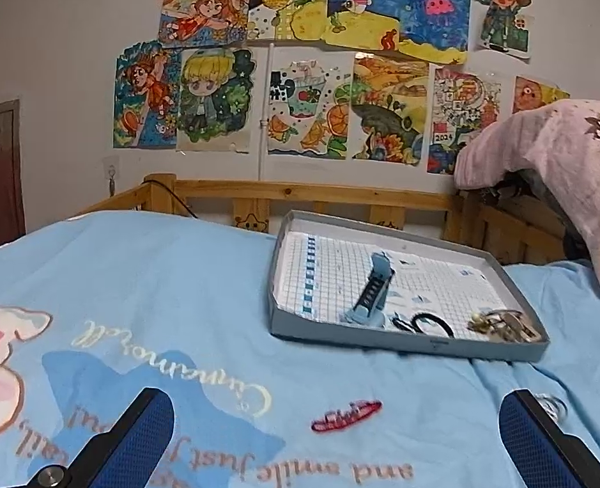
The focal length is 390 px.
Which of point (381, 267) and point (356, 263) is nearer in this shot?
point (381, 267)

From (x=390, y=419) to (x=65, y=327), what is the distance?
1.013ft

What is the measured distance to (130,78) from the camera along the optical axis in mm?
1183

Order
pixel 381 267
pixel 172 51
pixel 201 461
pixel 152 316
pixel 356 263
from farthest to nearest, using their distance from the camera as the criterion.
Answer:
pixel 172 51
pixel 356 263
pixel 381 267
pixel 152 316
pixel 201 461

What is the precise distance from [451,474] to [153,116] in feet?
4.278

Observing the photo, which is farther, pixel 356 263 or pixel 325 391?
pixel 356 263

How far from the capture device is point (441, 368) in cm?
38.7

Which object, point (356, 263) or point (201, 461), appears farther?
point (356, 263)

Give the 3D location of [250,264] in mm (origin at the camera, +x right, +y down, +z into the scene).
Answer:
(-62, 25, 487)

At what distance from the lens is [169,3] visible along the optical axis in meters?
1.108

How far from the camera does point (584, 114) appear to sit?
2.069ft

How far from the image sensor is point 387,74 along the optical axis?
3.880 ft

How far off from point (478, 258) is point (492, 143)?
54.7 cm

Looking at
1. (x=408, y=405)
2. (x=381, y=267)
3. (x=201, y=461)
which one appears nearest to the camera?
(x=201, y=461)

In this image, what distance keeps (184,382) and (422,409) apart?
0.218 metres

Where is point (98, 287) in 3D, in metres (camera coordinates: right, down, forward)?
(-0.216, 0.042, 0.381)

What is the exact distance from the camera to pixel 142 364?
31.5cm

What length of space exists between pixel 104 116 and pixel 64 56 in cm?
31.5

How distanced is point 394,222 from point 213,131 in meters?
0.665

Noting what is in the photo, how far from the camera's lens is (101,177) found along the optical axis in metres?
1.282

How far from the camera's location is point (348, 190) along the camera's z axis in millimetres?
1252

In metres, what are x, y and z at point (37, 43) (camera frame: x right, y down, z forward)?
(-1.023, -0.791, 1.121)

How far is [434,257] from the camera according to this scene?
2.016ft
